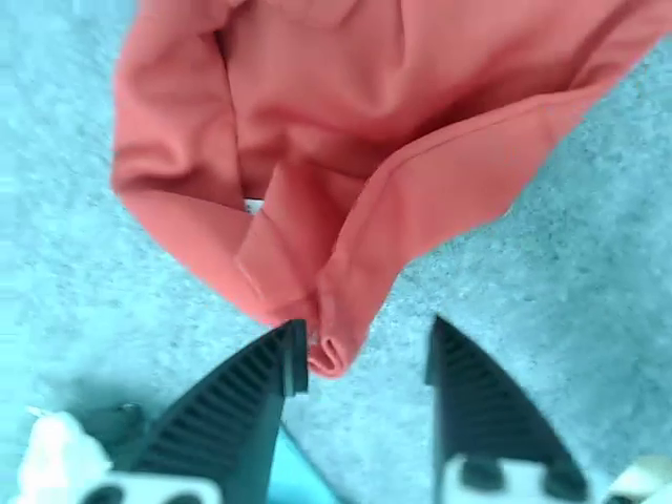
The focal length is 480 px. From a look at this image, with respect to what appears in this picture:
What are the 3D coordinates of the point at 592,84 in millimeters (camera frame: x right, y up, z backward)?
(88, 54, -159)

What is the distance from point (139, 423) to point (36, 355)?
0.067 m

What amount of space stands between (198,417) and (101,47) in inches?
6.28

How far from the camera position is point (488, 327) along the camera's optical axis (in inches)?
8.56

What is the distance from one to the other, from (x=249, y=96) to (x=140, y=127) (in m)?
0.041

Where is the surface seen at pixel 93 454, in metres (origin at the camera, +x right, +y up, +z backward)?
(-0.102, -0.090, -0.210)

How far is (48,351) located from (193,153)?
14.6 centimetres

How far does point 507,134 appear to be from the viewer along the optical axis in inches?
6.52

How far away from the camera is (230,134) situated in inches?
7.17

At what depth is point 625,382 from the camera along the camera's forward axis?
21.3 cm

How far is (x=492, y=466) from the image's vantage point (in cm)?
7.6

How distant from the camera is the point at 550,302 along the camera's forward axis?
21.1 centimetres

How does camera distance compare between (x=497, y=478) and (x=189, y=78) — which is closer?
(x=497, y=478)

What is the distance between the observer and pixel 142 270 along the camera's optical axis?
0.739 ft

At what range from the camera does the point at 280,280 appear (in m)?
0.170

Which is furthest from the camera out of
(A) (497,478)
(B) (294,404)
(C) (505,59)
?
(B) (294,404)

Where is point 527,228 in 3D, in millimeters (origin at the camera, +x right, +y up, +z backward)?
(85, 8, -203)

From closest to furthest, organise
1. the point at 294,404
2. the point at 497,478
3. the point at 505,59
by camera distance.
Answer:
the point at 497,478
the point at 505,59
the point at 294,404

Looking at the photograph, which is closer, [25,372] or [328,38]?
[328,38]

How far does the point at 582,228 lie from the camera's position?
0.201 metres

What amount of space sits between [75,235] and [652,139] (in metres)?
0.247

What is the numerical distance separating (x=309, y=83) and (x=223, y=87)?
3.2 centimetres

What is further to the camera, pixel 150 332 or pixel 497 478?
pixel 150 332
